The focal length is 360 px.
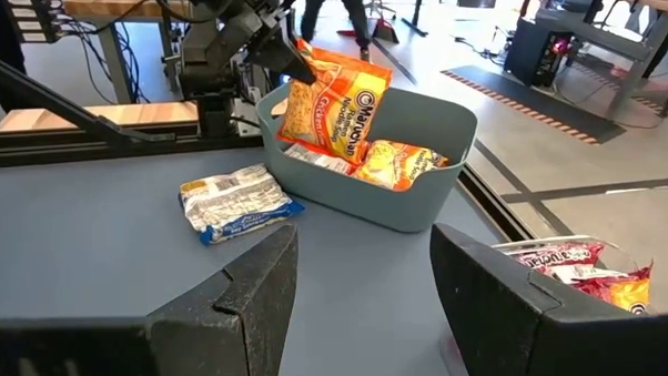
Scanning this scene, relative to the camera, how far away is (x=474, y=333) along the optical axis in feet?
0.264

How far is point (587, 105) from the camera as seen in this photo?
9.191 feet

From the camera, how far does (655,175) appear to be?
2.120 metres

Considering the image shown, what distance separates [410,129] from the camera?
551mm

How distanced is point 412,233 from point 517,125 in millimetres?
2425

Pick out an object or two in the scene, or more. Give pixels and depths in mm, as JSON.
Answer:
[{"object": "maroon-and-white packet", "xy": [563, 261], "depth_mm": 292}]

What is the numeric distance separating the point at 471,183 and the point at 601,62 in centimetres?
363.8

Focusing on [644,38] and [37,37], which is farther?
[644,38]

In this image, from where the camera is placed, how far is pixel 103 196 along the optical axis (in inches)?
19.14

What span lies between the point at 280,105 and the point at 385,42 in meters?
3.663

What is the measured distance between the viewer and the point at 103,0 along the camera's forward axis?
51.65 inches

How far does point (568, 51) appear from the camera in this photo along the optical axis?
3.020 meters

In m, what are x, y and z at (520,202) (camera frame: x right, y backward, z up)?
(0.969, -1.852, -0.074)

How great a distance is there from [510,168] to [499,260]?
7.380ft

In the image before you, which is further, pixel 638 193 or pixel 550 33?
pixel 550 33

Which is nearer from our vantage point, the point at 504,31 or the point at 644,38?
the point at 644,38

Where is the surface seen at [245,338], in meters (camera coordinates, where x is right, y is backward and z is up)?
(-0.015, -0.063, -0.026)

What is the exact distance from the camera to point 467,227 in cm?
48.1
